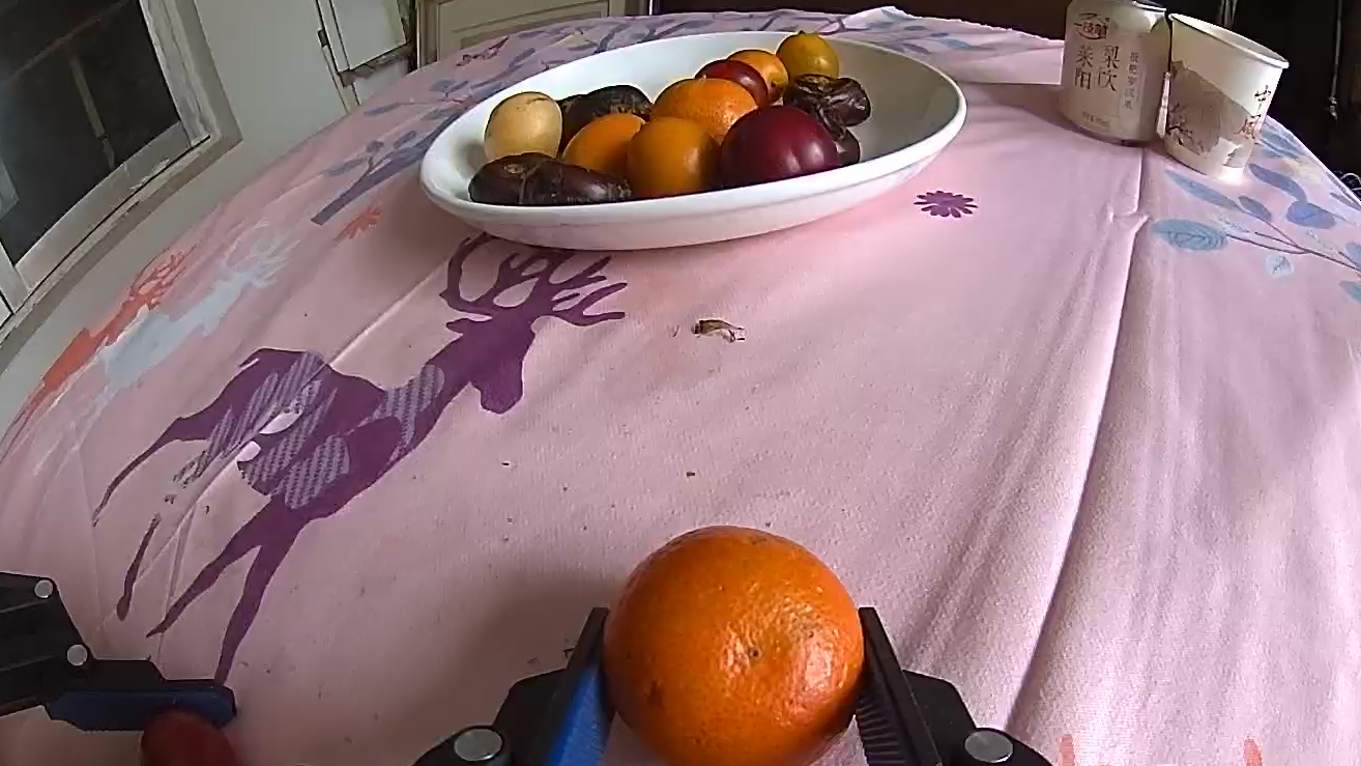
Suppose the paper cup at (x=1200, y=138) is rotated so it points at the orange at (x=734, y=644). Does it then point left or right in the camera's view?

Left.

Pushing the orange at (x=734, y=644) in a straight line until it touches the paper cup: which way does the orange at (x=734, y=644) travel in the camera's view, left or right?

Right.

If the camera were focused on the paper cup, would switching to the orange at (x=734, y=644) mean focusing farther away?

No.

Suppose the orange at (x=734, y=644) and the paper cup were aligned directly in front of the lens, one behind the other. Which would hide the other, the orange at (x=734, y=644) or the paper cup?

The orange.

